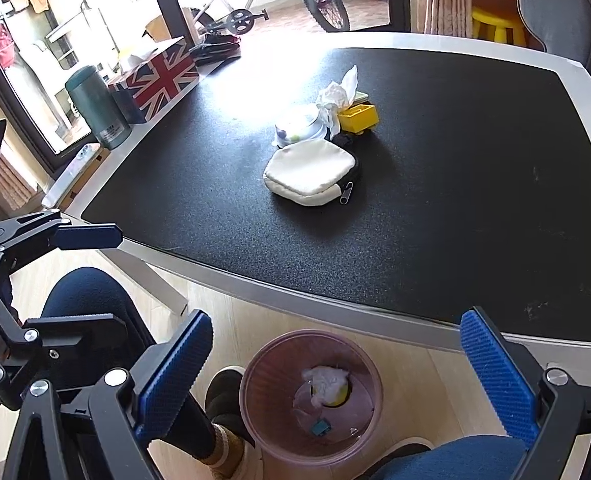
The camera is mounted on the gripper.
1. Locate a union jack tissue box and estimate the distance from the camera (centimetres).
column 157, row 80, 48.5 cm
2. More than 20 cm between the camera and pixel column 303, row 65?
yes
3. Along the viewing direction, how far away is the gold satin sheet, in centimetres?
not found
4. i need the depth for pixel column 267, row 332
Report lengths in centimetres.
71.6
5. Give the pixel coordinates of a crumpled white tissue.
column 326, row 382
